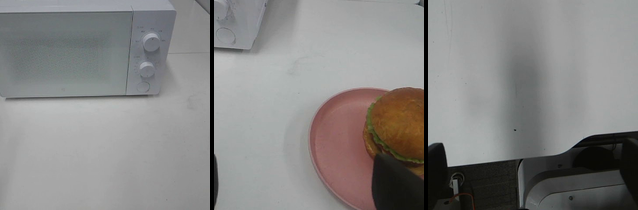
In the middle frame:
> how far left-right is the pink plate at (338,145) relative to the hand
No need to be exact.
7 cm to the right.
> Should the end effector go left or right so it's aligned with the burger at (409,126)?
Right.
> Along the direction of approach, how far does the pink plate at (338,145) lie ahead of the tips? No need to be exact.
Roughly 24 cm.
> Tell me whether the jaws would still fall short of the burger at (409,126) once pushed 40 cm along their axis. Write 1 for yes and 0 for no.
0
